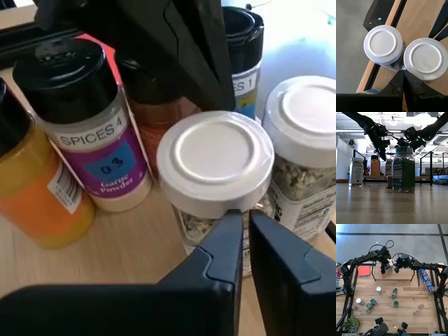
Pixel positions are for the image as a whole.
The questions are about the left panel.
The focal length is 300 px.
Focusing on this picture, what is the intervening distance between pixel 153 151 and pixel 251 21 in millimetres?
100

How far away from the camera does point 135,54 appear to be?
124 mm

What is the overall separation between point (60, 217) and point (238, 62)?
5.61 inches

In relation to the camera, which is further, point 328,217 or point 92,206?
point 92,206

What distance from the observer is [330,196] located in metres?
0.14

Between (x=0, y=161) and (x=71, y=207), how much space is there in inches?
2.31

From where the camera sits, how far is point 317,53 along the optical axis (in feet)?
5.52

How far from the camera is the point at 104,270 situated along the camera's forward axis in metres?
0.20

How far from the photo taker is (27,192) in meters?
0.17

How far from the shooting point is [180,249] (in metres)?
0.20

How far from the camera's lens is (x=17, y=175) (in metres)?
0.16

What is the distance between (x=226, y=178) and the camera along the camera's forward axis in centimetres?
10.2

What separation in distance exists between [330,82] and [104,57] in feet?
0.36

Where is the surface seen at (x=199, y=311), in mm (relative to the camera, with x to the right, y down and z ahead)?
(4, 17, 35)

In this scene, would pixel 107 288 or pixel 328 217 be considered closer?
pixel 107 288

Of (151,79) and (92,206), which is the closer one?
(151,79)

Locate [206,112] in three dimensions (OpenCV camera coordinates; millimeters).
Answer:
(16, -23, 124)
